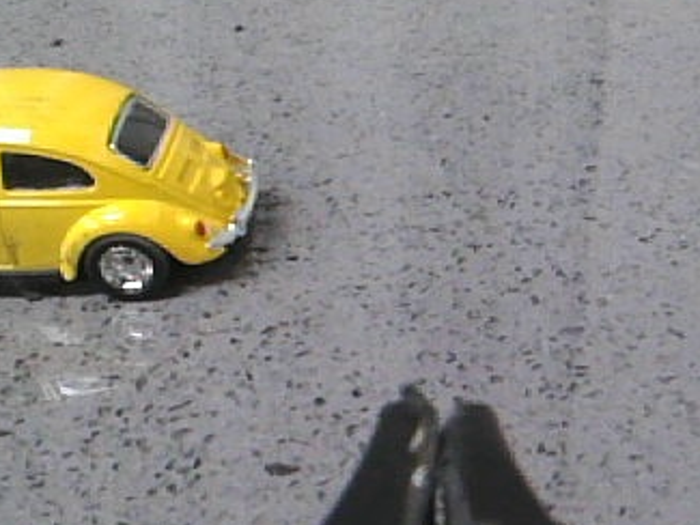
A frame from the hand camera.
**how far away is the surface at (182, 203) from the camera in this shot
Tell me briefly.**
Close to 23.9 cm.

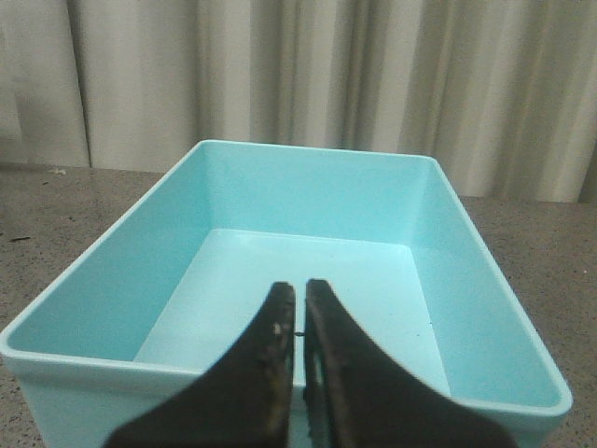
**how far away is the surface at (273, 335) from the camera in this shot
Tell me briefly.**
Close to 8.3 cm.

